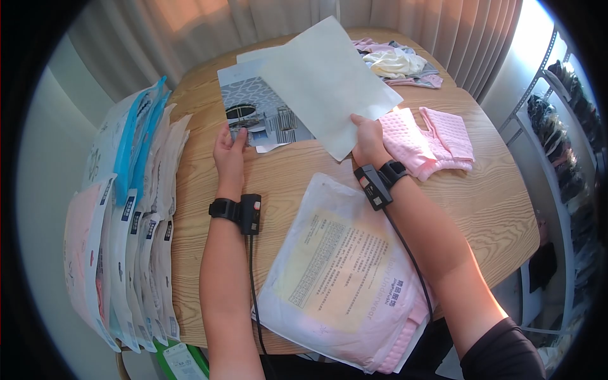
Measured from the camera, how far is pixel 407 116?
0.39 metres

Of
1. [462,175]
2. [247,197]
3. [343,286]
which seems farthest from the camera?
[462,175]

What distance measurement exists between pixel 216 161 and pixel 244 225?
0.472ft

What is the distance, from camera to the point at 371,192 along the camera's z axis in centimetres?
28.2

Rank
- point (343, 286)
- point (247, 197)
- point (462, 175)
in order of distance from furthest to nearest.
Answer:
point (462, 175)
point (247, 197)
point (343, 286)

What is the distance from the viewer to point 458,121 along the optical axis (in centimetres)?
38.1

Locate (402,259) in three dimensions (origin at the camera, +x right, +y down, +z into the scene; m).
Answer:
(0.144, 0.101, 0.285)

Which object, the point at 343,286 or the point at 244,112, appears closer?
the point at 343,286

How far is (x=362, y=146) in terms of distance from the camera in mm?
326

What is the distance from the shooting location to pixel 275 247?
1.099 ft

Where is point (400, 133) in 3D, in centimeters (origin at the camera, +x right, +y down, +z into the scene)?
(18.4, -13.6, 37.2)

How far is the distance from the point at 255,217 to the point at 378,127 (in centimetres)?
27.1

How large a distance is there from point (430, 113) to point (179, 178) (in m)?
0.66

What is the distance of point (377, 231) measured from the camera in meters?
0.30

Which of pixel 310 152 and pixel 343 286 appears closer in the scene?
pixel 343 286

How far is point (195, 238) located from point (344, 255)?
306mm

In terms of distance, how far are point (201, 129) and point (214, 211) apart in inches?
13.43

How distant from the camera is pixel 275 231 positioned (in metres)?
0.35

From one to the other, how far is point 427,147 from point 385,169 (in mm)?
134

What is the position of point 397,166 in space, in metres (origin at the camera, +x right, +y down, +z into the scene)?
(0.135, -0.051, 0.295)

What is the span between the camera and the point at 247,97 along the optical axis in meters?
0.33

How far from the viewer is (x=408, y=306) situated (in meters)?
0.24

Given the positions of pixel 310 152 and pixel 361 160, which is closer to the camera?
pixel 361 160
